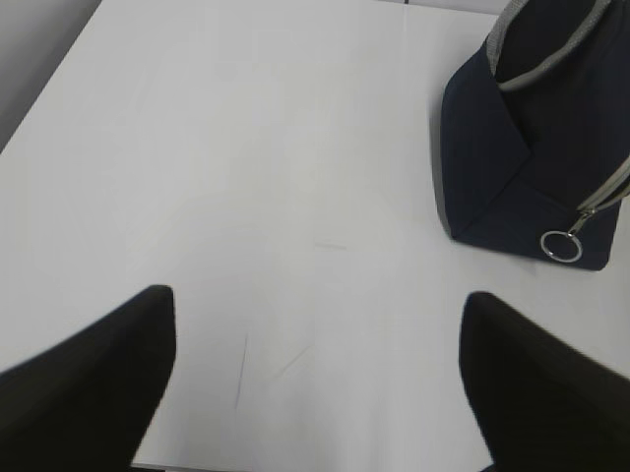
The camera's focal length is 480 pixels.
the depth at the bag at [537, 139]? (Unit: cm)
32.9 centimetres
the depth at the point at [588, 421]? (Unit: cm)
6.9 centimetres
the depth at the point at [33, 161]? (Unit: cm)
40.9 centimetres
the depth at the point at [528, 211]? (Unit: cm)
34.7 centimetres
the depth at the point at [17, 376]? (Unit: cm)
7.4 centimetres
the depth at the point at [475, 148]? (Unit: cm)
38.3 centimetres
